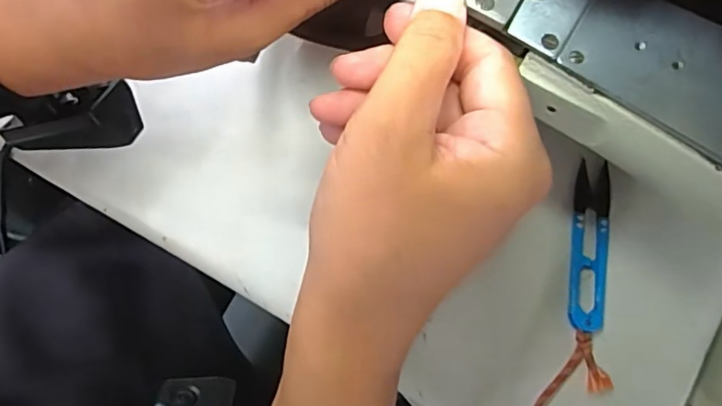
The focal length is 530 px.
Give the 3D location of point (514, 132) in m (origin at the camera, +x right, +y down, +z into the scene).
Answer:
(0.051, -0.023, 0.176)

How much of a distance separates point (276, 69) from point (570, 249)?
211 mm

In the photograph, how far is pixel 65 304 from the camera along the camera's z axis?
41.6cm

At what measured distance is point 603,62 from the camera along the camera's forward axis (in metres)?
0.197

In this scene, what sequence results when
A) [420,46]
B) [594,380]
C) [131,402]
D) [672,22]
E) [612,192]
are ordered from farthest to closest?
[131,402] → [612,192] → [594,380] → [672,22] → [420,46]

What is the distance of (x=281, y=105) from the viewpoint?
33.6 centimetres

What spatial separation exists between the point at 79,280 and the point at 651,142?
40.9 cm

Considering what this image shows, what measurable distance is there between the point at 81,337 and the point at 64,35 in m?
0.286

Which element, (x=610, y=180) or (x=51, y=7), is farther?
(x=610, y=180)

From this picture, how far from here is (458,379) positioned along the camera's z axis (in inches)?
11.61

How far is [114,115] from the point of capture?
0.275 m

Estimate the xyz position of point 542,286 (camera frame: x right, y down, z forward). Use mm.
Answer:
(103, 48, 304)

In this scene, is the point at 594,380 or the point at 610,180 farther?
the point at 610,180

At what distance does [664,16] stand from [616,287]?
167 mm

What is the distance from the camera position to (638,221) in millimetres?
319

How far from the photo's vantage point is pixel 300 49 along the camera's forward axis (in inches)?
13.40

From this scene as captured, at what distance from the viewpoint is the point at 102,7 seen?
190mm

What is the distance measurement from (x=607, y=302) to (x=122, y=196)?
294 millimetres

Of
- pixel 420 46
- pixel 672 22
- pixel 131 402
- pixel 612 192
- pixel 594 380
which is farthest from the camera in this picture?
pixel 131 402

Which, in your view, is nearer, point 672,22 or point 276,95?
point 672,22

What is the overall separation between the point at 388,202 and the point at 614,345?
205 millimetres

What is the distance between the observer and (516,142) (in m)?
0.175

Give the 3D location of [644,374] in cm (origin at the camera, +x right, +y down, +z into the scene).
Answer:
(15.7, 9.5, 29.6)
